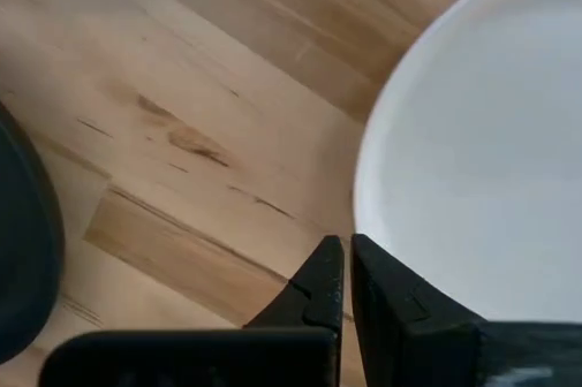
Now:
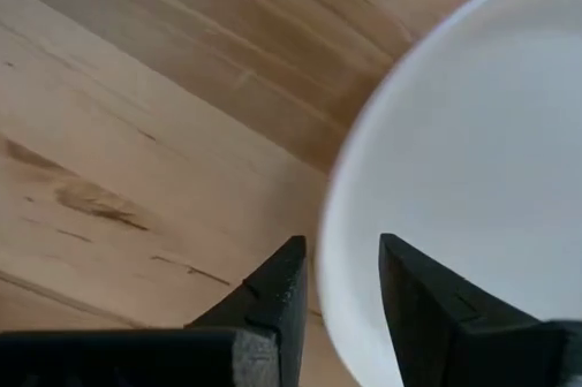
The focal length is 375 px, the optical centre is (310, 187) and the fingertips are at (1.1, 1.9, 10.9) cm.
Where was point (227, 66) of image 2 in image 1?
[294, 39]
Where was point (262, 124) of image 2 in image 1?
[316, 85]
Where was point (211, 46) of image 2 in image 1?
[283, 26]
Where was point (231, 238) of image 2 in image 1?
[288, 175]
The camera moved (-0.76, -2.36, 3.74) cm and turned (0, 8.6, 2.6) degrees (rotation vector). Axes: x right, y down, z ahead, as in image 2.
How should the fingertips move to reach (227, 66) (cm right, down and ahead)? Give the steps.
Match in image 1: (294, 39)
Lens distortion: small
With the camera's turn undone = (294, 39) rotated by (0, -8.6, -2.6) degrees = (230, 38)
Parallax in y = 38 - 66 = -28 px
Pixels from centre = 38 - 187 = -149 px
Depth = (focal length * move down - pixels from centre * move ahead) / parallax = (375 * (-2.36) - (-149) * 3.74) / (-28) = (-885 - (-557.26)) / (-28) = -327.74 / (-28) = 11.7 cm
Right of the camera = (x - centre x) * depth / focal length = (227 - 310) * 11.7 / 375 = -2.6 cm
Down from the camera = (y - centre y) * depth / focal length = (66 - 187) * 11.7 / 375 = -3.8 cm
Offset = (right, down, depth) - fingertips = (-2.6, -3.8, 11.7) - (1.1, 1.9, 10.9) = (-3.7, -5.7, 0.8) cm
Between the fingers? no
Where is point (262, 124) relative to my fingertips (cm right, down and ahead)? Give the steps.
Match in image 1: (316, 85)
Lens distortion: small
With the camera's turn undone = (316, 85) rotated by (0, -8.6, -2.6) degrees = (255, 85)
Parallax in y = 85 - 124 = -39 px
Pixels from centre = 85 - 187 = -102 px
Depth = (focal length * move down - pixels from centre * move ahead) / parallax = (375 * (-2.36) - (-102) * 3.74) / (-39) = (-885 - (-381.48)) / (-39) = -503.52 / (-39) = 12.9 cm
Right of the camera = (x - centre x) * depth / focal length = (262 - 310) * 12.9 / 375 = -1.7 cm
Down from the camera = (y - centre y) * depth / focal length = (124 - 187) * 12.9 / 375 = -2.2 cm
Offset = (right, down, depth) - fingertips = (-1.7, -2.2, 12.9) - (1.1, 1.9, 10.9) = (-2.8, -4.1, 2.0) cm
Between the fingers? no
